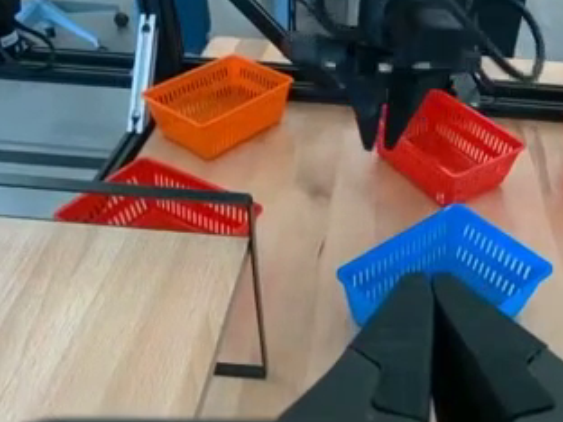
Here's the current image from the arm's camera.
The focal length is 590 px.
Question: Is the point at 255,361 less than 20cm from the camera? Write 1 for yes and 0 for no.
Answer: 0

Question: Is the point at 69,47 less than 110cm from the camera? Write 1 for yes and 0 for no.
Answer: 1

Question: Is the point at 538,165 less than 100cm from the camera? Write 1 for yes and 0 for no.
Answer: 1

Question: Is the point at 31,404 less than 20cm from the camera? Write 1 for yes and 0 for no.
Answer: 0

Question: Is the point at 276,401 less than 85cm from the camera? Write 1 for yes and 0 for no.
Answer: 1

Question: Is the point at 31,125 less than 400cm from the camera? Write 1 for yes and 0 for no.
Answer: 1

